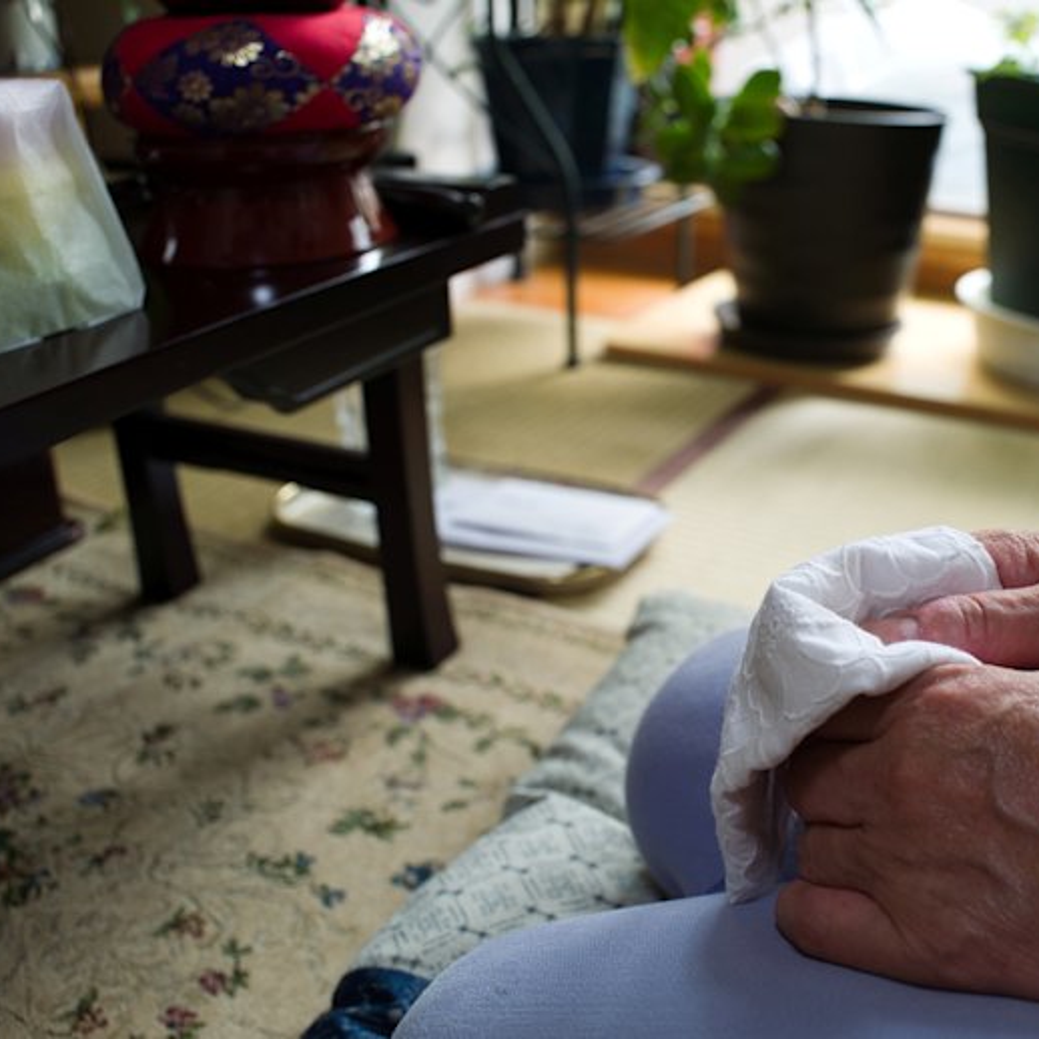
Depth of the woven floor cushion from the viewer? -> about 111.4 cm
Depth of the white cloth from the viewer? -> about 80.0 cm
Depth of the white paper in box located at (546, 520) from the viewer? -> about 148.3 cm
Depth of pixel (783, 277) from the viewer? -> about 185.9 cm
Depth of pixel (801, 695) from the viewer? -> about 80.3 cm
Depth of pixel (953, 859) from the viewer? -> about 79.1 cm
